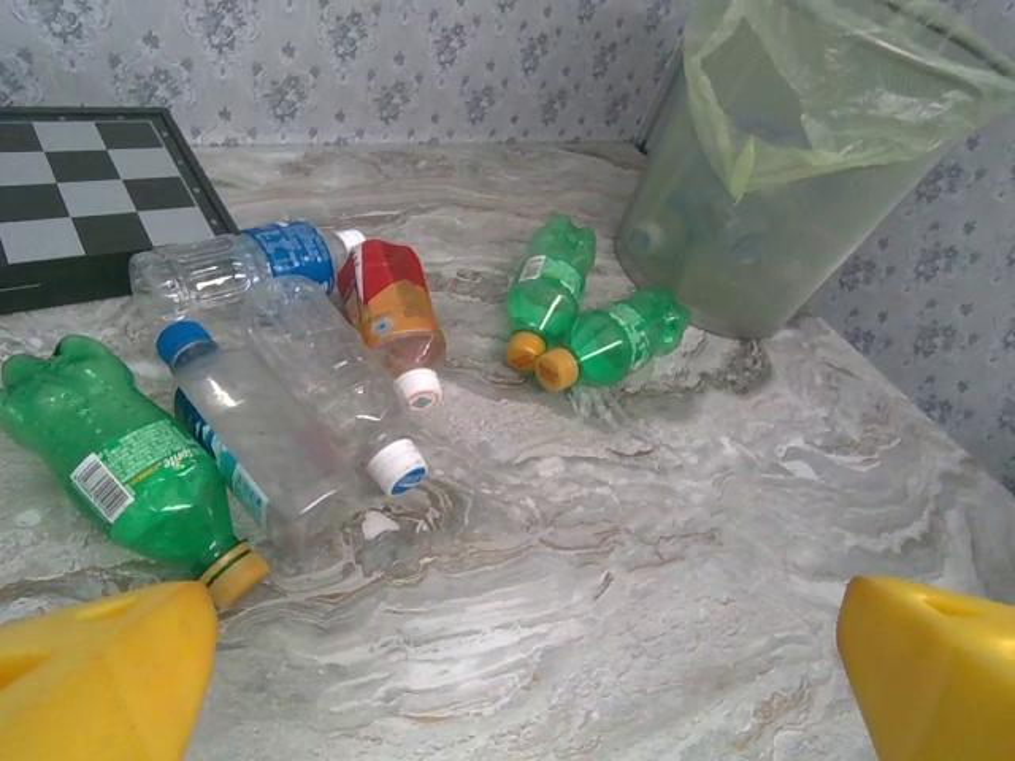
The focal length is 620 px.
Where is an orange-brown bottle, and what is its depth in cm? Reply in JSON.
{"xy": [383, 281], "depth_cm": 43.7}
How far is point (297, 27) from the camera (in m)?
0.57
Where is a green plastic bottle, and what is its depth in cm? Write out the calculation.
Position in the image: (132, 468)
Opposite edges: (23, 355), (251, 587)
Apparent size = sqrt((251 - 23)**2 + (587 - 355)**2) = 325 px
True size ~ 16.0 cm
Distance = focal length * true size / apparent size = 620 * 16.0 / 325 = 30.5 cm
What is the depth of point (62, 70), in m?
0.50
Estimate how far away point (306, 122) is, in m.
0.65
